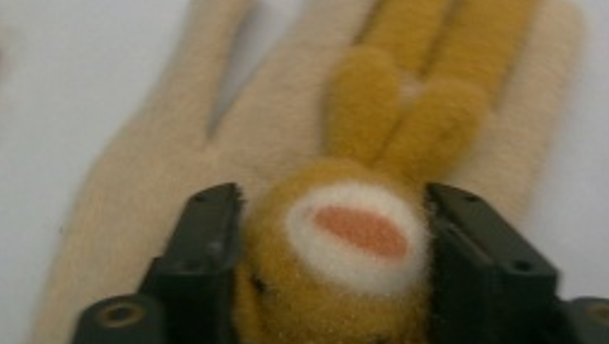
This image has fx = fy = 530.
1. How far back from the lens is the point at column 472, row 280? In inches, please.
2.9
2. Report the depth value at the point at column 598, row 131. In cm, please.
14.0
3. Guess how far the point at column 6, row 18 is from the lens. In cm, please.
15.2
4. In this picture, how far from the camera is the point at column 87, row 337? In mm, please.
61
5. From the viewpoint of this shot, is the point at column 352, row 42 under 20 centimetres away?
yep
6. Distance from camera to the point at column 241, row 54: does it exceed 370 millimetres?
nope
